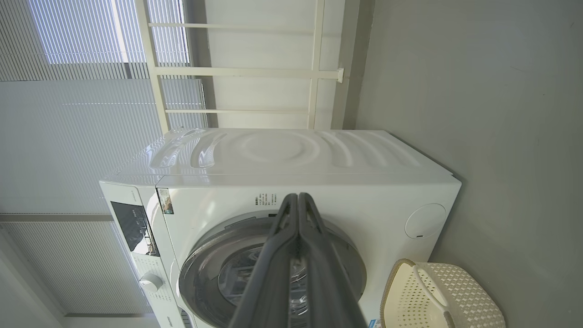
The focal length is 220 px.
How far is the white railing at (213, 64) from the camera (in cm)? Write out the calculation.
True size ≈ 81.0 cm
Opposite edges: (147, 66), (319, 61)
Apparent size = √((319 − 147)² + (66 − 61)²) = 172 px
Distance = focal length × true size / apparent size = 220 × 81.0 / 172 = 103.6 cm
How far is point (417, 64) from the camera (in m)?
0.713
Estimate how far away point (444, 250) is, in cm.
59.8
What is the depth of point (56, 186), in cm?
123.3
